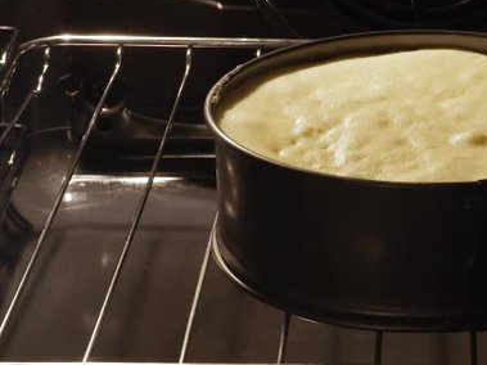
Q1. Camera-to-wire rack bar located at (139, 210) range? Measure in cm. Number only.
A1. 95.3

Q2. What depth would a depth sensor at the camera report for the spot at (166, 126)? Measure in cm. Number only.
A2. 108.0

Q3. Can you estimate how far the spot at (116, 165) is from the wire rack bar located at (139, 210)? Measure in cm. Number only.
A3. 14.4

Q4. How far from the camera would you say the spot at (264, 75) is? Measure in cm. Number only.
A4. 96.9

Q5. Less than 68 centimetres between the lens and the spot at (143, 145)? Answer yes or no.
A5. no

